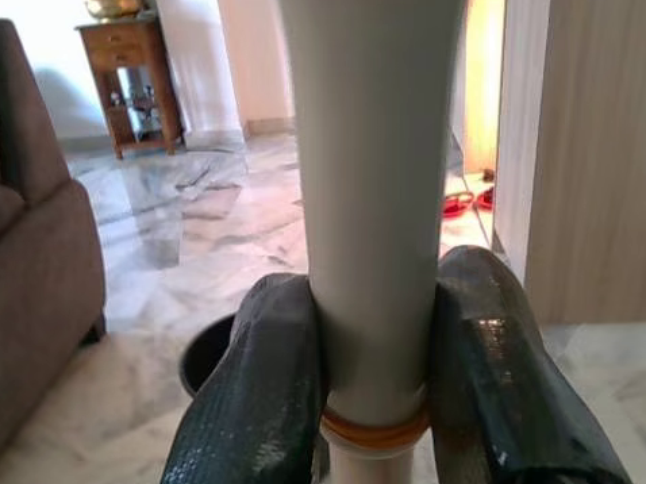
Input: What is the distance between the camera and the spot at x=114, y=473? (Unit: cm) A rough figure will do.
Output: Estimated at 104 cm.
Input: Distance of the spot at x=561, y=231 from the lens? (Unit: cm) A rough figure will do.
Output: Around 118 cm.
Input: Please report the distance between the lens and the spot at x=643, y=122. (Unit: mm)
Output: 1048 mm.
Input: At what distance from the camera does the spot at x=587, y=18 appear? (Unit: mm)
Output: It's roughly 976 mm from the lens.
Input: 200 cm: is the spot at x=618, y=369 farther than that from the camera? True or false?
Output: false
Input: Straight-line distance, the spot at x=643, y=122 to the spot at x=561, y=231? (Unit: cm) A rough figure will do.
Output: It's about 26 cm.
